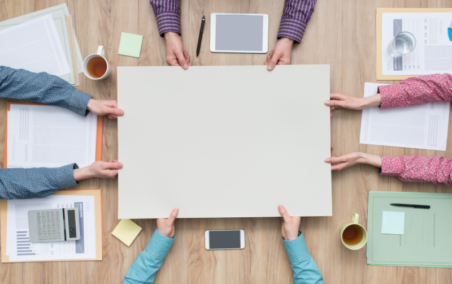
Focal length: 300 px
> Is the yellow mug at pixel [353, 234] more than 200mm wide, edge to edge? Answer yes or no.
no
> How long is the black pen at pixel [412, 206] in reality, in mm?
about 131mm
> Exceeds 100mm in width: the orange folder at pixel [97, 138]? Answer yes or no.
yes
